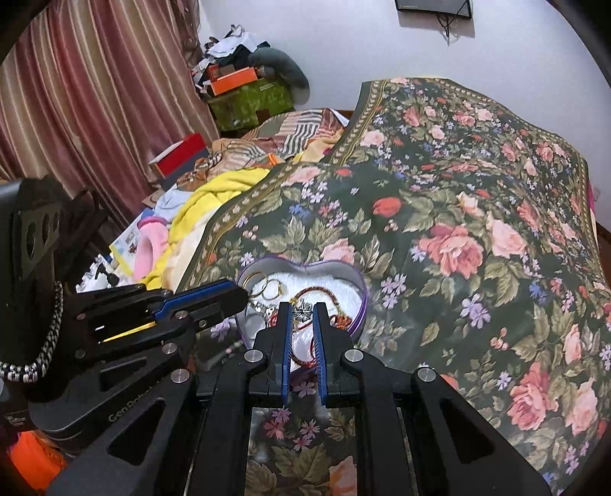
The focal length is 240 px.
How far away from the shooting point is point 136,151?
3.980 ft

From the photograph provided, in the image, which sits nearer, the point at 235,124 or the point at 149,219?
the point at 149,219

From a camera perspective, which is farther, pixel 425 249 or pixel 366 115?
pixel 366 115

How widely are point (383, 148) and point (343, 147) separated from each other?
81 mm

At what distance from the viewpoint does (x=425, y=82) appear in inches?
17.84

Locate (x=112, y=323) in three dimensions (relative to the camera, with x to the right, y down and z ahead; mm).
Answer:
(-114, 44, 108)

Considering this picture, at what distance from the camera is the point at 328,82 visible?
124.9 cm

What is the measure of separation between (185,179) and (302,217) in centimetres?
67.7

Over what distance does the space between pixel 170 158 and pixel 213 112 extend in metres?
0.756

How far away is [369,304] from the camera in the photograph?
0.597 feet

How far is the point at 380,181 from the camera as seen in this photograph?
0.245 m

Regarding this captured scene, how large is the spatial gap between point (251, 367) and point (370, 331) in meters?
0.122

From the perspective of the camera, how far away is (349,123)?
49.3 centimetres

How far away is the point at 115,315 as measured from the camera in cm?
10.9

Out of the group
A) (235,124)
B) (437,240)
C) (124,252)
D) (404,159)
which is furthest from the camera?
(235,124)

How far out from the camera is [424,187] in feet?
0.761

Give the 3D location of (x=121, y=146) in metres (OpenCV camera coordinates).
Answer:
(-1.141, -0.687, 1.098)
